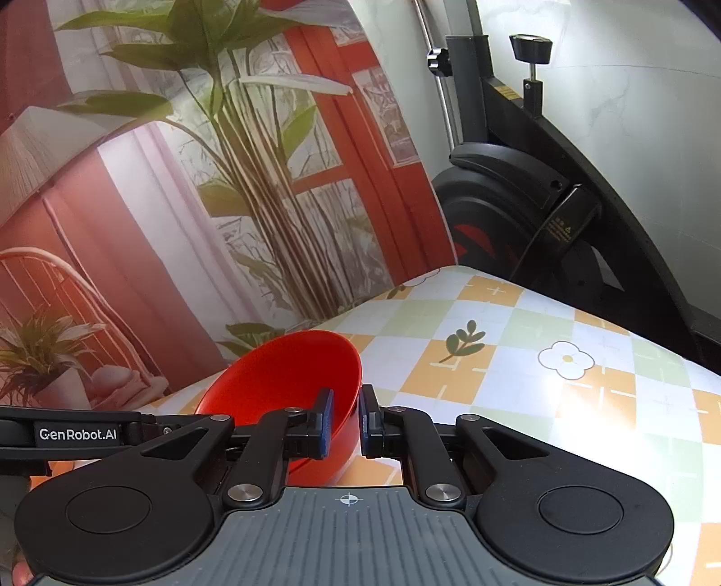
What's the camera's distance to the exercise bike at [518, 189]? About 16.3 inches
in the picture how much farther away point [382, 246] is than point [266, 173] About 3.0 inches
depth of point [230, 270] About 17.8 inches
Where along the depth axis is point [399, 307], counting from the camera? About 13.0 inches
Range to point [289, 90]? About 14.4 inches
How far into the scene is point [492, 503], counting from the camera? About 2.0 inches
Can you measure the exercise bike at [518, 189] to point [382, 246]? About 8.7 inches
